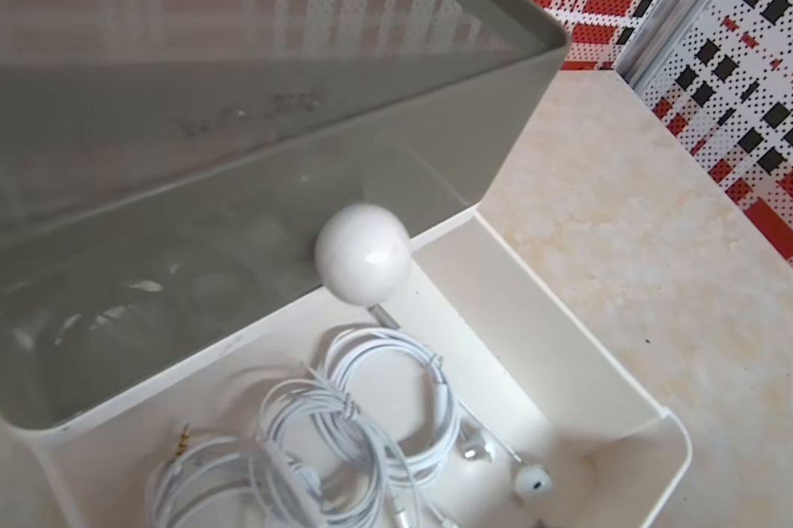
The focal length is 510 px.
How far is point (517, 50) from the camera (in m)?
0.184
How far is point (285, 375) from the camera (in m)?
0.230
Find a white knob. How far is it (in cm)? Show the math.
Position in the image: (362, 246)
Edge pixels: (327, 286), (400, 222)
Span in pixels = √((400 − 327)² + (286 − 222)²) = 97 px
Physical span ≈ 2.7 cm
Distance = focal length × physical span / span in pixels = 510 × 2.7 / 97 = 14.2 cm
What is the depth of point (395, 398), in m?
0.238
